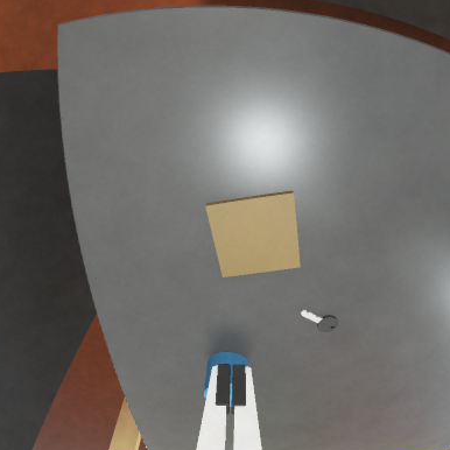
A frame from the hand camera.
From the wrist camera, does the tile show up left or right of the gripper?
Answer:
Right.
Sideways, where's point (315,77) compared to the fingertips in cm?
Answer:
Right by 5.1 centimeters.
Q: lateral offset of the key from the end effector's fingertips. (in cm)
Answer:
Right by 8.3 centimeters.
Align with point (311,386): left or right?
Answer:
Right.
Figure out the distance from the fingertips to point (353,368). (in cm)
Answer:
23.8 centimeters.
